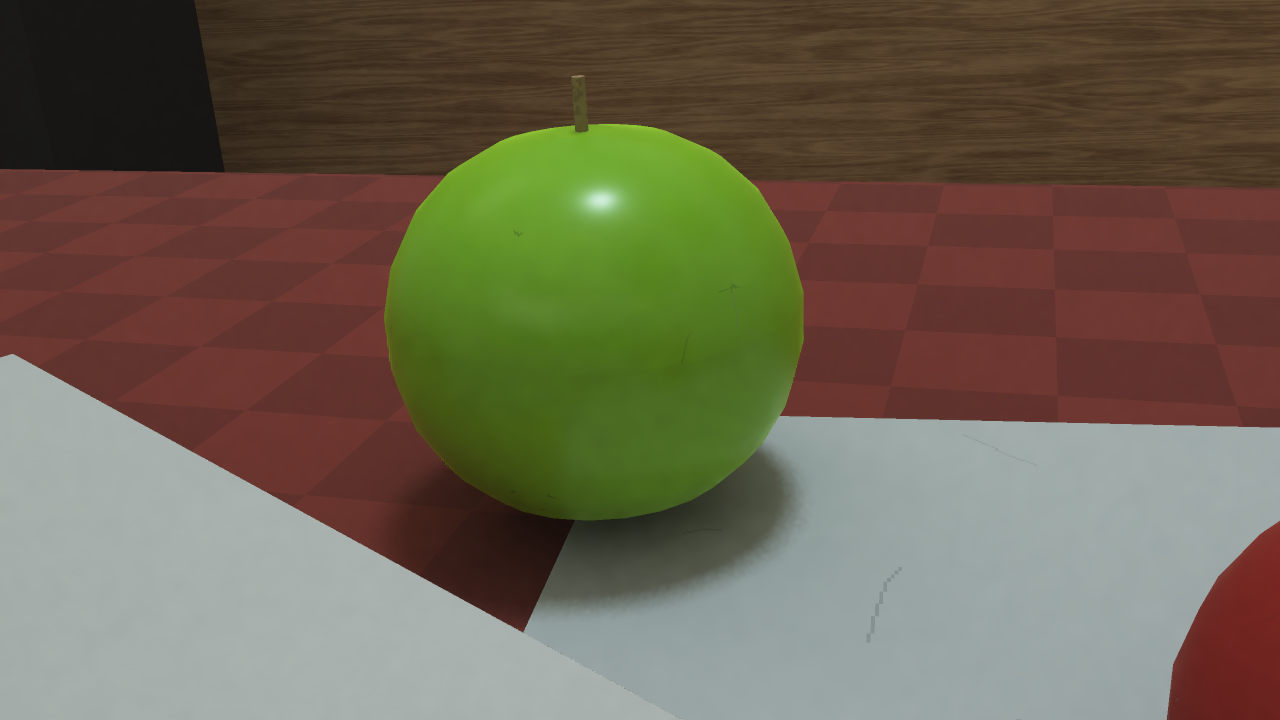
[request] What's the depth to pixel x=1219, y=118? I need it in m. Return JSON.
[reply] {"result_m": 2.69}
[request] What's the depth to pixel x=593, y=263? I need it in m. Return JSON.
[reply] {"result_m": 0.22}
[request] What's the depth to pixel x=557, y=52? I need it in m. Return JSON.
[reply] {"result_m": 2.83}
[request] What's the depth to pixel x=129, y=94? I need it in m. Return JSON.
[reply] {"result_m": 2.30}
[request] What's the depth to pixel x=709, y=348? I need it in m. Return JSON.
[reply] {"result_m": 0.22}
[request] What's the depth to pixel x=583, y=18? I need it in m. Return JSON.
[reply] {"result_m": 2.79}
